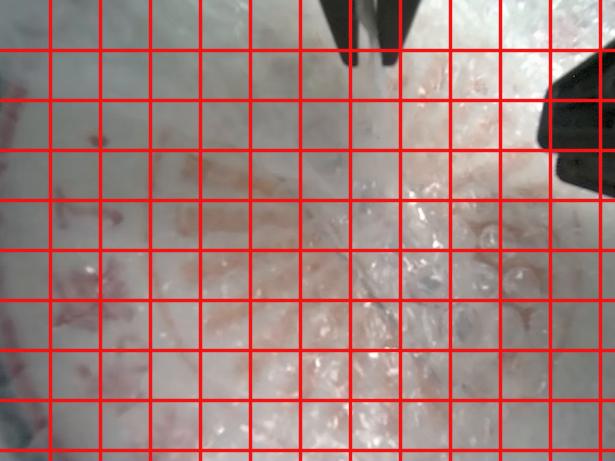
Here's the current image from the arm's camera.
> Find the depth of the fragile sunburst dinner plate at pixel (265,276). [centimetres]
11.6 cm, roughly.
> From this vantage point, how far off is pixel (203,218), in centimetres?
Roughly 12.1 cm from the viewpoint.
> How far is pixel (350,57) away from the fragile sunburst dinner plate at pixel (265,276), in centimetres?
Approximately 5.5 cm.
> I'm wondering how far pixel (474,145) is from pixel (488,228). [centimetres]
I get 2.5 cm.
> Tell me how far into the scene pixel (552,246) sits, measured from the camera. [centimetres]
Depth: 11.7 cm.
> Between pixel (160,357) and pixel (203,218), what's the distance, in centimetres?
They're about 3.6 cm apart.
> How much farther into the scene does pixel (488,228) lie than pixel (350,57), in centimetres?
I'd say 2.3 cm.
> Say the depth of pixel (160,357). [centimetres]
About 11.0 cm from the camera.
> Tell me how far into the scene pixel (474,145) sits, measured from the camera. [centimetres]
About 12.6 cm from the camera.
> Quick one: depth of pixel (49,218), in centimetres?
The camera is 12.0 cm from pixel (49,218).
